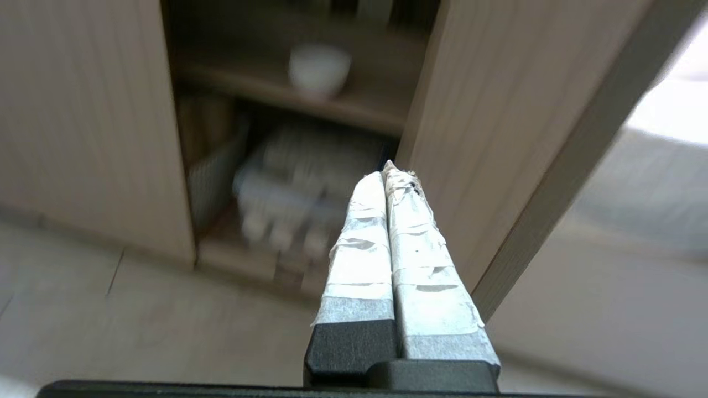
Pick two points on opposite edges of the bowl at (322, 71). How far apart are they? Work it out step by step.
True size ≈ 11.2 cm
Edges: (289, 66), (346, 76)
Size in the image = √((346 - 289)² + (76 - 66)²) = 58 px
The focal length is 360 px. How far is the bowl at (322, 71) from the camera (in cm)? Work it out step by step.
Distance from the camera = focal length × true size / size in the image = 360 × 11.2 / 58 = 69.5 cm
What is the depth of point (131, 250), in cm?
94.5
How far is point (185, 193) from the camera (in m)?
0.74
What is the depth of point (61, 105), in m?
0.67
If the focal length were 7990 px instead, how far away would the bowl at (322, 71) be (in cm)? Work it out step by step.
Distance from the camera = focal length × true size / size in the image = 7990 × 11.2 / 58 = 1542.9 cm
